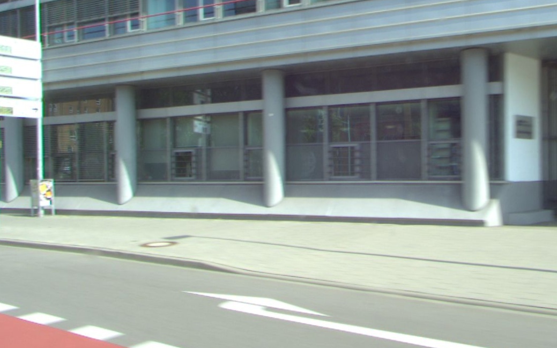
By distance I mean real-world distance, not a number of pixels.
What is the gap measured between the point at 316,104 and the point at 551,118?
676 cm

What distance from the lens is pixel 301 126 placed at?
19.9 meters

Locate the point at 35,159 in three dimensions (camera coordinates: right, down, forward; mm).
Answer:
(-9572, -545, 22772)

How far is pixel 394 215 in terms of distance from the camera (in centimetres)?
1357

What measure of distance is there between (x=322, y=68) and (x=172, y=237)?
650 centimetres

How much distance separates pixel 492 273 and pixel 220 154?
38.0 feet

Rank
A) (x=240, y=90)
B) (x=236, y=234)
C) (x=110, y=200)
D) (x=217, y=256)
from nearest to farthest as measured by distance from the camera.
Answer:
(x=217, y=256) < (x=236, y=234) < (x=240, y=90) < (x=110, y=200)

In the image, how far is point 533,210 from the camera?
13.4 metres

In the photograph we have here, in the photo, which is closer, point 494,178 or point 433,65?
point 494,178

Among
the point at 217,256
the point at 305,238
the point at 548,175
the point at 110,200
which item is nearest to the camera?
the point at 217,256

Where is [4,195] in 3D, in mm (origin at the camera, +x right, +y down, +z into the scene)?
(-10727, 830, 22751)

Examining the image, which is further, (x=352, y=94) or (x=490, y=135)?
(x=352, y=94)

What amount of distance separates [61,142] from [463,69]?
1597 centimetres

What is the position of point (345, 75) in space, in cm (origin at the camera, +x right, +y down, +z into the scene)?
(198, -277, 1536)

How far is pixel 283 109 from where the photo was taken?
625 inches

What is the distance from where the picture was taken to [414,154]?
14.2 meters

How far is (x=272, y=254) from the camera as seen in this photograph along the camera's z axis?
9.88 meters

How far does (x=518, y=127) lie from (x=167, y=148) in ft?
38.2

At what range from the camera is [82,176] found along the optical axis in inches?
831

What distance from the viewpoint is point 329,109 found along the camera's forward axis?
15597 mm

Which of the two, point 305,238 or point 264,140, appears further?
point 264,140

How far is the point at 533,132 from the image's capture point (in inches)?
533

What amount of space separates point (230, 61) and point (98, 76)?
5440 mm
